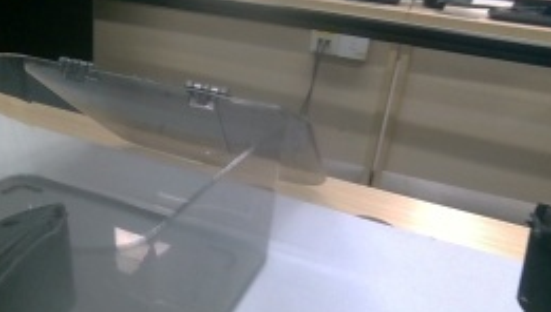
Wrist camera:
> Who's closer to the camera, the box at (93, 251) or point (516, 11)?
The box at (93, 251) is in front.
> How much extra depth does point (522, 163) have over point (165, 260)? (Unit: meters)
Point (522, 163) is farther by 1.23 metres.
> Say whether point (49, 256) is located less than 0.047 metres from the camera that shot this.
no
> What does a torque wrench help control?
How tightly a bolt is turned
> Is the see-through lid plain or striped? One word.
Plain
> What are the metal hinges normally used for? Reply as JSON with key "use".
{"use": "letting a lid swing open and closed"}
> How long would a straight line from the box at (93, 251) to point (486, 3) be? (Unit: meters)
approx 1.67 metres
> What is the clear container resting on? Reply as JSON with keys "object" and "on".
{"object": "clear container", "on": "white tabletop"}
